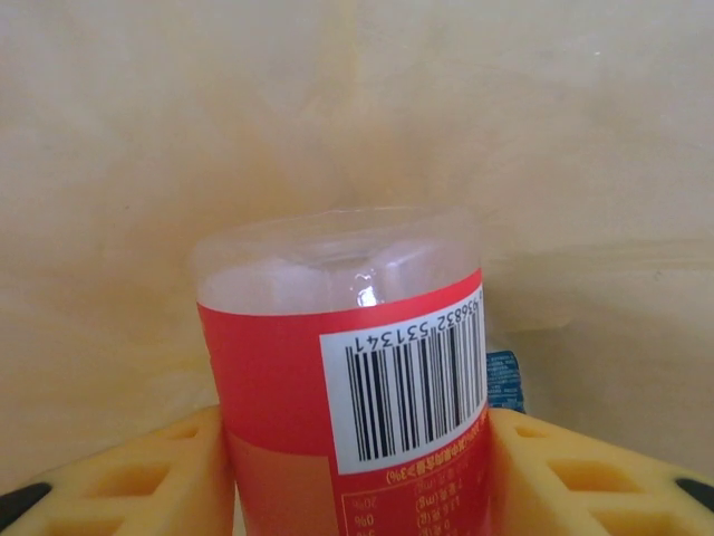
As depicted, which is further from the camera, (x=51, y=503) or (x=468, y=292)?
(x=468, y=292)

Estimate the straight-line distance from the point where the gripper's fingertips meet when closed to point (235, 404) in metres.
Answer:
0.029

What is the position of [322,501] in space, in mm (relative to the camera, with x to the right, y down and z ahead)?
(-5, 39, 73)

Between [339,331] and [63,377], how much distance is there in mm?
266

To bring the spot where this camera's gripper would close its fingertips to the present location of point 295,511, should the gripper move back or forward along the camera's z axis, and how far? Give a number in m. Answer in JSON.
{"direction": "back", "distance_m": 0.018}

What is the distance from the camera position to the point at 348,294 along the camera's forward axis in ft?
0.228

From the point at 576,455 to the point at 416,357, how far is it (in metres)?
0.030

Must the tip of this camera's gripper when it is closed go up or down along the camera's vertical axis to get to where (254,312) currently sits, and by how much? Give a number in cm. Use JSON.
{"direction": "up", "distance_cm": 2.8}

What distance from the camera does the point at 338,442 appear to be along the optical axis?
72 mm

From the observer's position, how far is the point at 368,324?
0.070m

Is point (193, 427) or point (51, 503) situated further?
point (193, 427)

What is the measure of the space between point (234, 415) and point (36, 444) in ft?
0.878

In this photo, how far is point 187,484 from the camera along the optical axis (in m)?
0.064

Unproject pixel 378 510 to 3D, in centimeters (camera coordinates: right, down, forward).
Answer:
(0.5, 4.1, 7.3)

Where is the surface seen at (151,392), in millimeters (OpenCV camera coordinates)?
(-125, 77, 272)

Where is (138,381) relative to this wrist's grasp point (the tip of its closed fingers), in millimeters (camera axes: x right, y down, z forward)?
(-132, 34, 175)

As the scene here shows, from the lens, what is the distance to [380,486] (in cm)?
7.3

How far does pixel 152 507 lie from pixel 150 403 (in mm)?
247

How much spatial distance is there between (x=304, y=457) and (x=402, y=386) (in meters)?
0.020

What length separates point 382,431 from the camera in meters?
0.072

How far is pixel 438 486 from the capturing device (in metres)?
0.075

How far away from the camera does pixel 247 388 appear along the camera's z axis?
0.075m

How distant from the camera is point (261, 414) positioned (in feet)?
0.241

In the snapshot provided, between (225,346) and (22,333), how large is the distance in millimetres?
256
